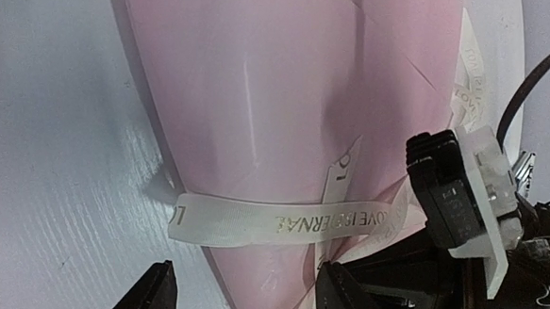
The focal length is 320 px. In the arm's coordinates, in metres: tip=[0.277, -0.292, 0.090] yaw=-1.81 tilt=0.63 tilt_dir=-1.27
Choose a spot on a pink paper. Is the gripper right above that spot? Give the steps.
Pink paper: at (315, 63)
Spot straight below the gripper: (187, 212)
Gap right in the picture ≈ 0.054 m
Gap up in the picture ≈ 0.067 m
Picture right, in the arm's axes = (cos(yaw), sin(yaw)) = (cos(-1.81), sin(-1.81)) = (-0.237, -0.972)
Picture up, in the arm's axes = (-sin(yaw), cos(yaw)) = (0.972, -0.237)
Move = gap right × picture right + gap up × picture up = 0.054 × (-0.237, -0.972) + 0.067 × (0.972, -0.237) = (0.052, -0.068) m
New position = tip + move = (0.277, -0.292) + (0.052, -0.068) = (0.329, -0.360) m
Distance to move = √(0.052² + (-0.068)²) = 0.086 m
Lined up (within 0.02 m)? 0.086 ≥ 0.02, so no
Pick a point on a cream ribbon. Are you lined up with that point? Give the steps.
Cream ribbon: at (277, 220)
Spot straight below the gripper: (187, 212)
Gap right in the picture ≈ 0.041 m
Gap up in the picture ≈ -0.009 m
Picture right, in the arm's axes = (cos(yaw), sin(yaw)) = (cos(-1.81), sin(-1.81)) = (-0.237, -0.972)
Picture up, in the arm's axes = (-sin(yaw), cos(yaw)) = (0.972, -0.237)
Move = gap right × picture right + gap up × picture up = 0.041 × (-0.237, -0.972) + (-0.009) × (0.972, -0.237) = (-0.018, -0.038) m
New position = tip + move = (0.277, -0.292) + (-0.018, -0.038) = (0.259, -0.330) m
Distance to move = √((-0.018)² + (-0.038)²) = 0.042 m
Lined up (within 0.02 m)? 0.042 ≥ 0.02, so no
